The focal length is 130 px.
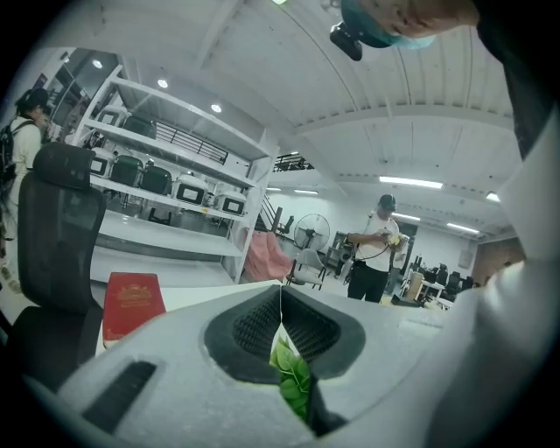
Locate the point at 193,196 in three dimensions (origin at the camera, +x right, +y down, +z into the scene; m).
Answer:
(-0.780, -0.218, 1.053)

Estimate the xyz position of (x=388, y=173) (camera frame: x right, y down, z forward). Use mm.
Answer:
(2525, -1104, 2492)

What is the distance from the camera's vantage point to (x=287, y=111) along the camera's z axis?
1.887 metres

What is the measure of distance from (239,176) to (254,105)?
57.03 inches

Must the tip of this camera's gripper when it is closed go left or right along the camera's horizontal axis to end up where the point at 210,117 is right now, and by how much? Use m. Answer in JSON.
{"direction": "left", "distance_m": 0.655}

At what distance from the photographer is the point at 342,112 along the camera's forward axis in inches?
60.01

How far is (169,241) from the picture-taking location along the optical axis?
104.7 centimetres

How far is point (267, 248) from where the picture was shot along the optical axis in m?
2.218

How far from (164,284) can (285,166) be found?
5.930m

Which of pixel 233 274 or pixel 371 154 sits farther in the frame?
pixel 371 154

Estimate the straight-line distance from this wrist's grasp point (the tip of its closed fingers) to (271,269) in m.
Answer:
1.845

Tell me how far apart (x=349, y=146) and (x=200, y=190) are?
270.2cm

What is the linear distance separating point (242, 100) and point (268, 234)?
2282mm

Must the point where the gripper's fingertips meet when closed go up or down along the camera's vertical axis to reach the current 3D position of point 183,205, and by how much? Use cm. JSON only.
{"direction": "up", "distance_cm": 18.8}

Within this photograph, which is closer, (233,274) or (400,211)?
(233,274)

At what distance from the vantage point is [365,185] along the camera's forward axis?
3.414m

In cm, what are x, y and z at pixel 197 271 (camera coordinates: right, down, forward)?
(-108.7, 67.0, 149.5)

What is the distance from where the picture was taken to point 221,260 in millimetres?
1970

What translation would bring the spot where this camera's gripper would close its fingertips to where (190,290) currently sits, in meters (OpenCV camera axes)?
(-0.357, 0.220, 0.307)

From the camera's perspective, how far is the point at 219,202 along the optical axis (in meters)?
1.298

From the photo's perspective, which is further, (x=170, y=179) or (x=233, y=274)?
(x=233, y=274)

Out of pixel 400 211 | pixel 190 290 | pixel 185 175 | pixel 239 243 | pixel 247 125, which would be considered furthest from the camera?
pixel 400 211

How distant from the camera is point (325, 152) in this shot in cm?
280.9

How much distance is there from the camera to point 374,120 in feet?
3.990

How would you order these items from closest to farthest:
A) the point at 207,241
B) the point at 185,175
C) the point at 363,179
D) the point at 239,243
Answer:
the point at 185,175, the point at 207,241, the point at 239,243, the point at 363,179

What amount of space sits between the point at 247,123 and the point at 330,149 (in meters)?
1.806

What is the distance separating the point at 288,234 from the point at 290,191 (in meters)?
2.085
